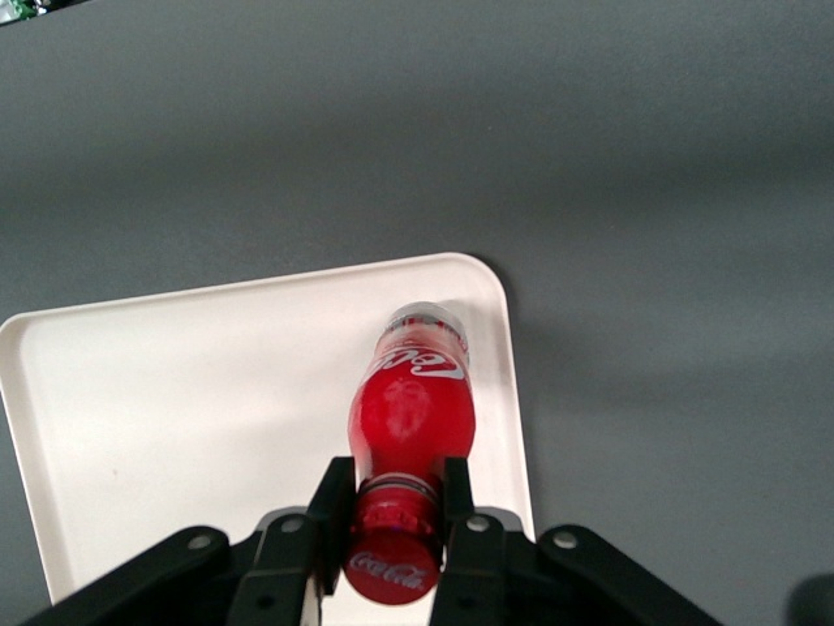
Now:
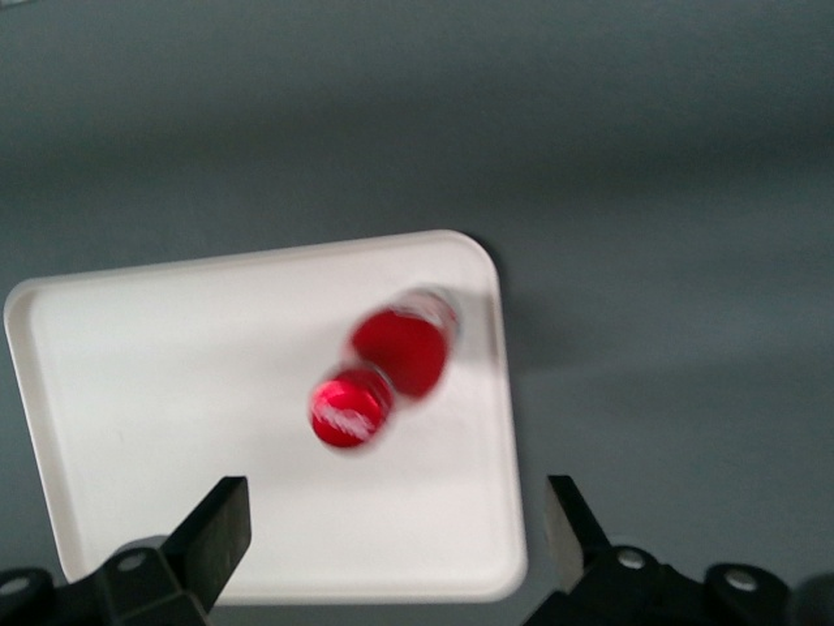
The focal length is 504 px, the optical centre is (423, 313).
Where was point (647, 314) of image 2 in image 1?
[667, 337]
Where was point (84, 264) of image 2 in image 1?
[75, 293]
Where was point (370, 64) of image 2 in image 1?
[368, 80]
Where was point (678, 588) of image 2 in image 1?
on the gripper
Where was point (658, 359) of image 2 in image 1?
[681, 383]
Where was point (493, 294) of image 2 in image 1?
[501, 316]
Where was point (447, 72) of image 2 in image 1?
[449, 86]
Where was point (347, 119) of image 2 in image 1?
[345, 137]
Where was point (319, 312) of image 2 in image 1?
[320, 340]
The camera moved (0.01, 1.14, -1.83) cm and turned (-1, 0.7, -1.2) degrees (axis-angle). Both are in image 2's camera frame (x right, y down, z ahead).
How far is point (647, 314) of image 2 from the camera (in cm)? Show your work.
Same point in image 1: (667, 337)
Lens distortion: small
Without the rotation = (667, 337) rotated by (1, -0.7, 1.2) degrees = (659, 333)
Parallax in y = 333 - 314 = 19 px
Pixels from centre = 333 - 313 = 20 px
Depth = (focal length * move down - pixels from centre * move ahead) / parallax = (504 * 1.14 - 20 * (-1.83)) / 19 = (574.56 - (-36.6)) / 19 = 611.16 / 19 = 32.2 cm
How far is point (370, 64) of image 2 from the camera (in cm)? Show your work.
Same point in image 1: (368, 80)
Lens distortion: small
Without the rotation = (368, 80) rotated by (1, -0.7, 1.2) degrees = (366, 68)
Parallax in x = 366 - 370 = -4 px, too small to triangulate
Estimated depth ~ 32.7 cm
